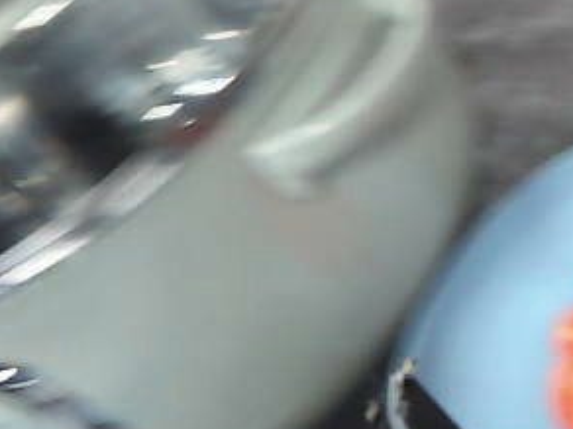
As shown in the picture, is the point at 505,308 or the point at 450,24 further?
the point at 450,24

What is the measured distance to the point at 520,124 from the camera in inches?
15.00

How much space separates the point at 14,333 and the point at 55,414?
0.038 m

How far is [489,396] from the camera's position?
29.8 cm

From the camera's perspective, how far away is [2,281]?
0.258 metres

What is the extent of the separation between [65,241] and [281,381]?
0.088 meters

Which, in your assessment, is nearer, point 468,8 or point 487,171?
point 487,171

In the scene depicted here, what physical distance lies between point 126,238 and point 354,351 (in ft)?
0.307

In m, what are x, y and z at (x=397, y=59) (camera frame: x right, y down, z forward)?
(0.032, -0.045, 0.256)

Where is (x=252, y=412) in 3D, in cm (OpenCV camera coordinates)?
(-1.1, 6.7, 30.1)

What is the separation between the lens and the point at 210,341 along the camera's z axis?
0.919 ft

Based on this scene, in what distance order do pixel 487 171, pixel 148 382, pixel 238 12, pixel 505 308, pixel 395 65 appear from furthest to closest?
pixel 238 12 → pixel 487 171 → pixel 505 308 → pixel 148 382 → pixel 395 65

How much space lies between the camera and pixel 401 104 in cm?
25.8

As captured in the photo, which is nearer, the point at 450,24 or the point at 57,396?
the point at 57,396

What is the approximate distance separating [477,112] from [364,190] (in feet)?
0.463

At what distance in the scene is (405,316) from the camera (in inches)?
12.44

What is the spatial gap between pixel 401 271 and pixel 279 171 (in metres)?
0.067

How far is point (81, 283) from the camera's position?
0.258 metres

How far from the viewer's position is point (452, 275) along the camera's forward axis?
0.317 m

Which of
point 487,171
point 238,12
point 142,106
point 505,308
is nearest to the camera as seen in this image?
point 505,308

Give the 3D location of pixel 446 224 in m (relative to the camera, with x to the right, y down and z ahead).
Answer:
(0.058, 0.004, 0.320)

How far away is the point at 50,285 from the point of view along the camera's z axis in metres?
0.256

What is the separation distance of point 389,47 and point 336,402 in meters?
0.129
